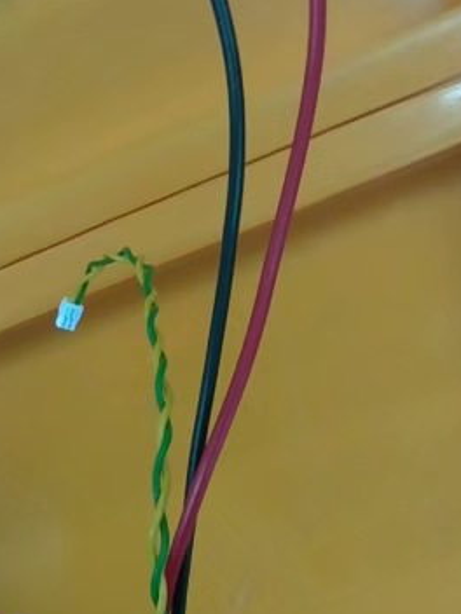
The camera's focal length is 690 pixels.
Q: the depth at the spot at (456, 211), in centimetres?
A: approximately 25.2 cm
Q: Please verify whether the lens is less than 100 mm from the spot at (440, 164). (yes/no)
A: no
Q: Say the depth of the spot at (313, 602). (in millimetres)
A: approximately 269 mm
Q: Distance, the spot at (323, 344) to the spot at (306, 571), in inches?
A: approximately 3.6 in
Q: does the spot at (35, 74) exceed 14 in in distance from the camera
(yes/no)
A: no
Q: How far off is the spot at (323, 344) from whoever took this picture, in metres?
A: approximately 0.256 m
